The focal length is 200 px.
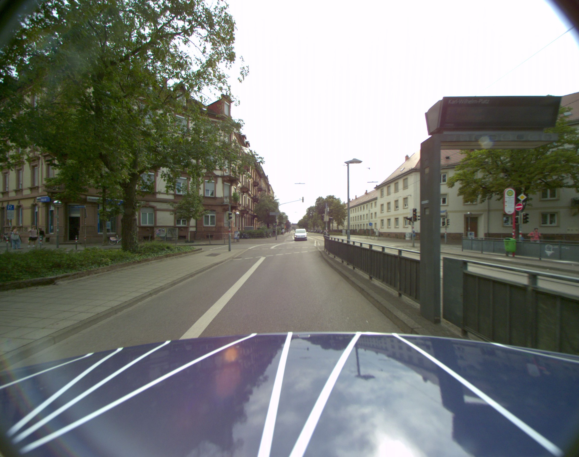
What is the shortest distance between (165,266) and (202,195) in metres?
14.5

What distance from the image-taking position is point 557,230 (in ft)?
75.5

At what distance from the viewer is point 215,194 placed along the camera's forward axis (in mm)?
25815

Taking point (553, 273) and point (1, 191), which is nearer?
point (553, 273)

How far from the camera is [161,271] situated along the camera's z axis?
25.8 feet

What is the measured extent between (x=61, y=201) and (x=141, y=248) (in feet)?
48.8

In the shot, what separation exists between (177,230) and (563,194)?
43.7 meters

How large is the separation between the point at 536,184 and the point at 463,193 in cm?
533

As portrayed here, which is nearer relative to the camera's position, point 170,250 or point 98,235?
point 170,250

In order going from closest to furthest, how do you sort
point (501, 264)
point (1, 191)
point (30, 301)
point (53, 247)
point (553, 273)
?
point (30, 301) < point (553, 273) < point (501, 264) < point (53, 247) < point (1, 191)

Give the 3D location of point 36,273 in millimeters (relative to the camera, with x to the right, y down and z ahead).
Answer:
(-6384, 1070, 5097)

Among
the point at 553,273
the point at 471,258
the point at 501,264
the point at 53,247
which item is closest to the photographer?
the point at 553,273

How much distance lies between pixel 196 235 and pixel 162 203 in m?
5.04

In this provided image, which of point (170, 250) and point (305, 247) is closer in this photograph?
point (170, 250)

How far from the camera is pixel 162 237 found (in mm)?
22369

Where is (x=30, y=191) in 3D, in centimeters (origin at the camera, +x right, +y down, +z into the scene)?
(-2597, -388, 2029)

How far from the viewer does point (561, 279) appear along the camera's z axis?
6.67 m

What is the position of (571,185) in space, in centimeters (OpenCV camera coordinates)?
(2643, -425, 1912)

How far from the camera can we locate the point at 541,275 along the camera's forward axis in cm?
708

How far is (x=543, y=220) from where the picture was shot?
2402 centimetres

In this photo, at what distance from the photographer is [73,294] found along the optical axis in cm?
499

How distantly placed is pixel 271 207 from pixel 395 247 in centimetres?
2676

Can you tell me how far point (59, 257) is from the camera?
21.2 ft
